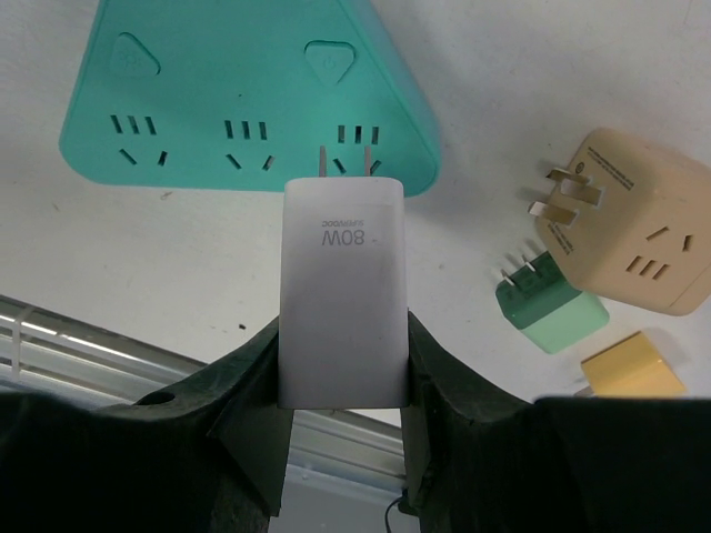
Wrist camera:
In the image, does the teal power strip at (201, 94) appear up or down from the white plug? Answer in JSON.
Answer: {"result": "up"}
From the camera's viewpoint, does the teal power strip sit closer or farther than the white plug? Answer in JSON.
Answer: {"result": "farther"}
Locate the white plug first; is the teal power strip on its left or right side in the image? Answer in JSON.
Answer: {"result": "left"}
Is a finger opening of 70 mm wide enough for the white plug? Answer in JSON.
Answer: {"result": true}
